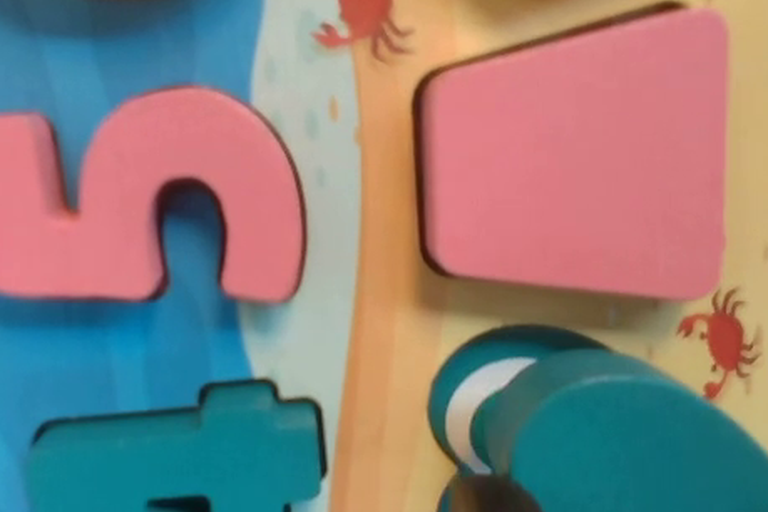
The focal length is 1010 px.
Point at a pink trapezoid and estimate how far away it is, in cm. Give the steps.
Location: (574, 156)
Endpoints: (419, 153), (725, 153)
Size in the image = 725 - 419 = 306 px
Real size ≈ 3.4 cm
Depth = focal length · real size / size in the image = 1010 · 3.4 / 306 = 11.2 cm
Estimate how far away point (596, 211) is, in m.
0.12
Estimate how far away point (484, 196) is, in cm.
11.7
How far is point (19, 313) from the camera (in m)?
0.13
